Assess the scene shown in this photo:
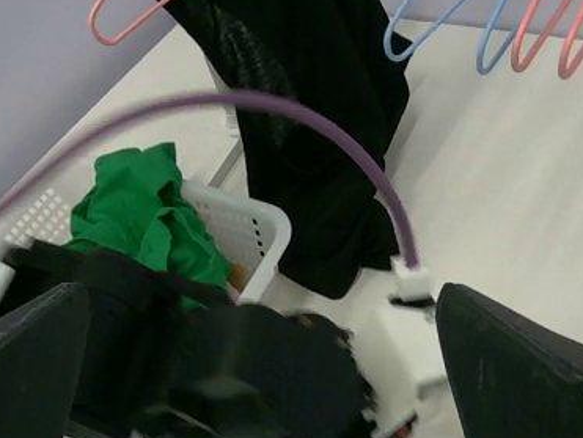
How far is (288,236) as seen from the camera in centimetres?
56.0

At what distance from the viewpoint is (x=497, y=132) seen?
0.71 meters

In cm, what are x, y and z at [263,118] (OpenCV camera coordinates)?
(-2.9, -10.1, 61.4)

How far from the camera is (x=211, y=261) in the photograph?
0.57 m

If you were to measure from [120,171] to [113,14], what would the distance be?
1.577 ft

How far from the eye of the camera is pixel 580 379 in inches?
3.44

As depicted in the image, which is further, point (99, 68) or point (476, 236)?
point (99, 68)

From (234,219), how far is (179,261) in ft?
0.25

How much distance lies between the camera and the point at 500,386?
0.367ft

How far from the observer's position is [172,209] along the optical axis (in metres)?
0.59

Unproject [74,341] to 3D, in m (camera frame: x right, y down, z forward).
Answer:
(-0.049, 0.028, 0.137)

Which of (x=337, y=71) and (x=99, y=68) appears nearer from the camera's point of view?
(x=337, y=71)

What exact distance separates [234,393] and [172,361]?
44 millimetres

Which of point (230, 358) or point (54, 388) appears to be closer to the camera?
point (54, 388)

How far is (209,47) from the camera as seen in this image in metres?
0.55

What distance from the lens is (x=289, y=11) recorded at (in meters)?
0.57
